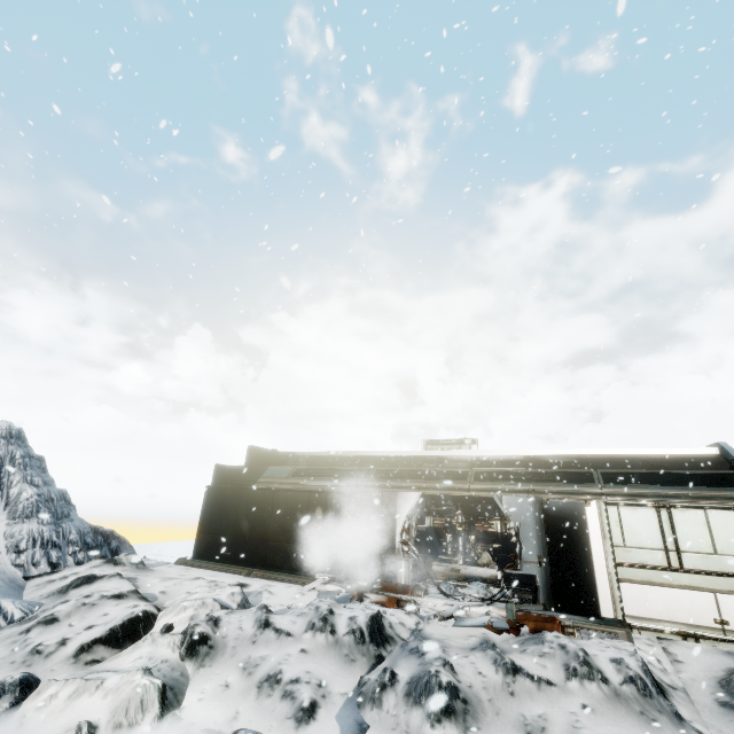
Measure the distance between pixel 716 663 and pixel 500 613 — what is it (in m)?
4.02

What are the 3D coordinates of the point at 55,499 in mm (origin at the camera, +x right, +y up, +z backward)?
(-11527, -4904, -13586)

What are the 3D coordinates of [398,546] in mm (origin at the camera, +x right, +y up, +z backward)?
(950, -5406, -11055)

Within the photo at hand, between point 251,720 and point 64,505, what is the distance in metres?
12.4

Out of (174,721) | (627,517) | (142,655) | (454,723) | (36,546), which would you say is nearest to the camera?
(454,723)

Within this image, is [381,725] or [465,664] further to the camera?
[465,664]

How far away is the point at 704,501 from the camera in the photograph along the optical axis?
9086mm

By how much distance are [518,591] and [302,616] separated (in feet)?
30.7

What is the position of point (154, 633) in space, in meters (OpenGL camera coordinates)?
(-4.24, -5.31, -7.31)

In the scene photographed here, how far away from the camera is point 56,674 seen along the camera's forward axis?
6.70 metres

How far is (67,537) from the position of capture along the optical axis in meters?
12.9

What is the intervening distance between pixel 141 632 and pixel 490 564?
13.7 m

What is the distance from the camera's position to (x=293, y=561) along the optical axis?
12.7m

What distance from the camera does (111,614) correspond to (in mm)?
8281

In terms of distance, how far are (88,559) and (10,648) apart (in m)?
6.26

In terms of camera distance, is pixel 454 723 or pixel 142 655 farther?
pixel 142 655

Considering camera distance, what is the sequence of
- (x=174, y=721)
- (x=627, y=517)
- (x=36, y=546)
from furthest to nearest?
(x=36, y=546)
(x=627, y=517)
(x=174, y=721)

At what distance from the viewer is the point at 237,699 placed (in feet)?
20.6

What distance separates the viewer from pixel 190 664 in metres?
7.02

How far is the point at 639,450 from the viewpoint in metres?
12.3

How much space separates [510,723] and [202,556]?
12487 millimetres

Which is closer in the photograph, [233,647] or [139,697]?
[139,697]

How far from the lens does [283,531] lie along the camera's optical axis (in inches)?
522
